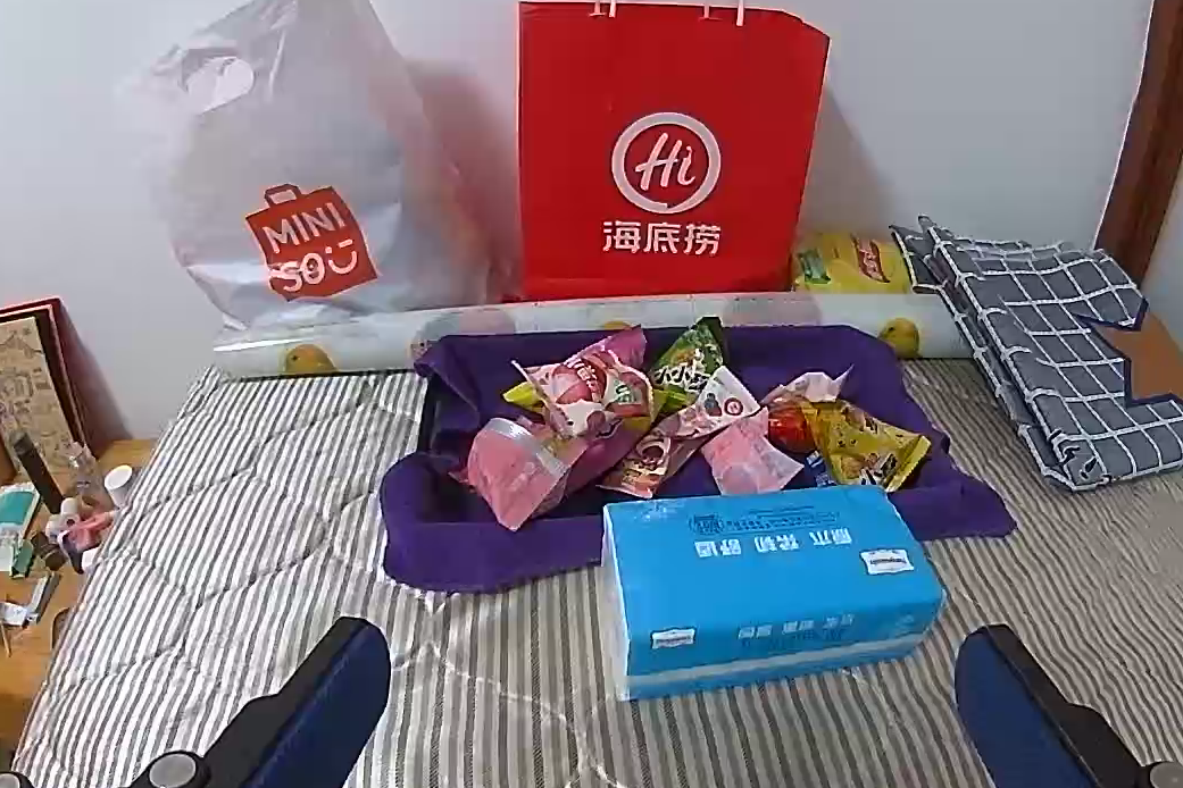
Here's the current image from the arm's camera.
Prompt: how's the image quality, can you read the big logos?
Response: It's a bit soft and grainy, but the lighting is decent and the large logos are readable.

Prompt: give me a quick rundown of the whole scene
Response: A striped quilted cloth covers the surface, with a purple cloth-lined tray of small wrapped snacks in the middle and a blue tissue pack in front of it. Behind are a white Miniso bag, a red paper bag, and a long patterned roll against a pale wall. A grey checked cloth item sits on the right, and assorted small items are on a wooden surface at the left.

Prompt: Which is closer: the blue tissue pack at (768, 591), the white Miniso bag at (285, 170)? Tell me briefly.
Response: the blue tissue pack

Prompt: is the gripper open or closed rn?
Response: Open, jaws wide apart

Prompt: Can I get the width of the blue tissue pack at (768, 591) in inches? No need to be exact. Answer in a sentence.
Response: It's about 4 inches across.

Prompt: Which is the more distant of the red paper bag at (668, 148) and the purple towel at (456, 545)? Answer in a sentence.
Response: The red paper bag is further.

